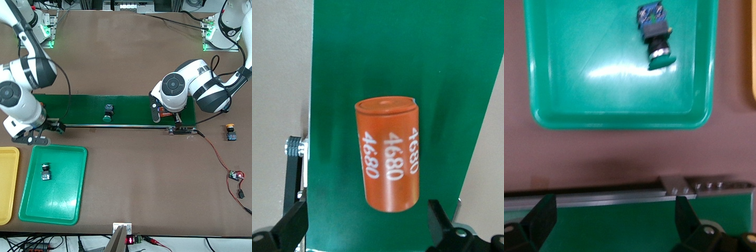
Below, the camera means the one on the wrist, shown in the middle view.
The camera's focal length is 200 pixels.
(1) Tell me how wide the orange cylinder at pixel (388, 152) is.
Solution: About 1.6 in
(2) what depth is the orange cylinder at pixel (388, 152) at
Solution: About 5.3 in
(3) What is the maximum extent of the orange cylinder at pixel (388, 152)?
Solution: About 3.4 in
